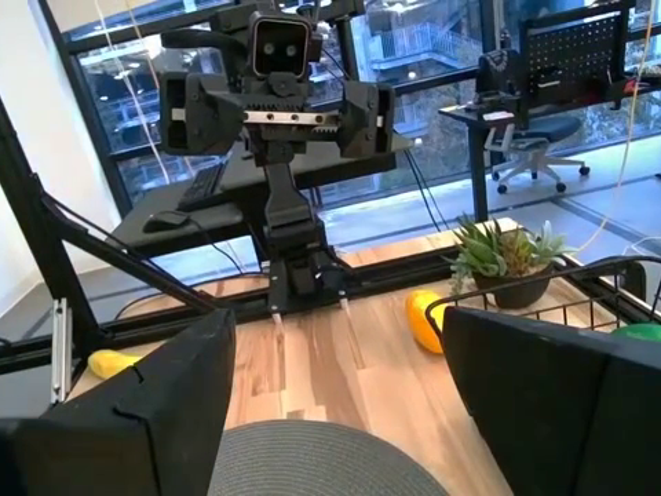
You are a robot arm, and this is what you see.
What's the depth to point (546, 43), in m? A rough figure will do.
2.09 meters
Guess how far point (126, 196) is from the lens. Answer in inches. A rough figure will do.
142 inches
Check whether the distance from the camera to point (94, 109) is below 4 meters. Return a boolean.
true
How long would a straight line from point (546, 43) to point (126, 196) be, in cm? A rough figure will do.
312 centimeters
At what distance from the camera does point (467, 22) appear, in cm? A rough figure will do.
337 centimeters
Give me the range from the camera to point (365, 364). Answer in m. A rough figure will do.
0.55 meters
